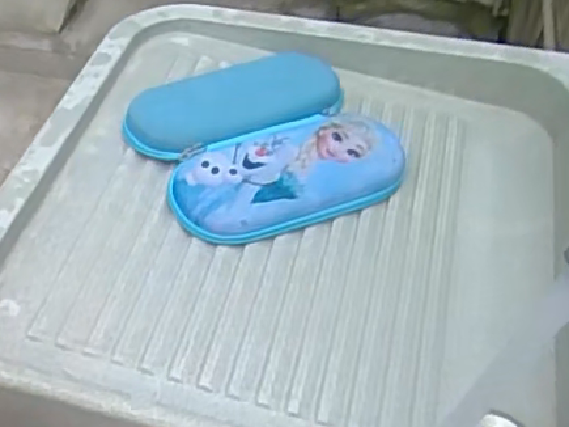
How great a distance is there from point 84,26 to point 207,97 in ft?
4.692

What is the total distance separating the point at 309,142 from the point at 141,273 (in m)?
0.202

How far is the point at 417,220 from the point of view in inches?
27.51

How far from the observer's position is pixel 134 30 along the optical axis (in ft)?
2.624

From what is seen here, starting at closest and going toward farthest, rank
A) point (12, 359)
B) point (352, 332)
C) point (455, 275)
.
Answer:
1. point (12, 359)
2. point (352, 332)
3. point (455, 275)

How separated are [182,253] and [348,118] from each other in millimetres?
220

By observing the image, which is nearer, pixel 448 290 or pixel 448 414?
pixel 448 414

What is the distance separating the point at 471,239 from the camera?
705 mm

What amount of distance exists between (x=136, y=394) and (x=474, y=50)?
51.5 cm

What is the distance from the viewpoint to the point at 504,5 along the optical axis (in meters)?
2.219

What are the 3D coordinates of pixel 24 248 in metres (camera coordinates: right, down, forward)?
(-0.214, 0.028, 0.614)

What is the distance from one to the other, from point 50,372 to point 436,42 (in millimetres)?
530

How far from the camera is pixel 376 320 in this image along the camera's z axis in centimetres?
62.5

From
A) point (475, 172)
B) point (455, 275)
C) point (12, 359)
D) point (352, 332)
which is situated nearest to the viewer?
point (12, 359)

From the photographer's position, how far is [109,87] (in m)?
0.749

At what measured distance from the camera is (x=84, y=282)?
596 millimetres

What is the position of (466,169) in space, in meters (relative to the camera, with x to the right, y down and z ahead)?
(0.176, -0.042, 0.761)

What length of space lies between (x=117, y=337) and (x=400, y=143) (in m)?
0.337

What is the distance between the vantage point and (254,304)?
60.8cm

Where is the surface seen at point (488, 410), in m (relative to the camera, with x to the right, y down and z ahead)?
(0.151, 0.146, 0.576)

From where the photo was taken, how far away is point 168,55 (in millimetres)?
815

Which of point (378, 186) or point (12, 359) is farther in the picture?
point (378, 186)

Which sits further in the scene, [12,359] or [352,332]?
[352,332]
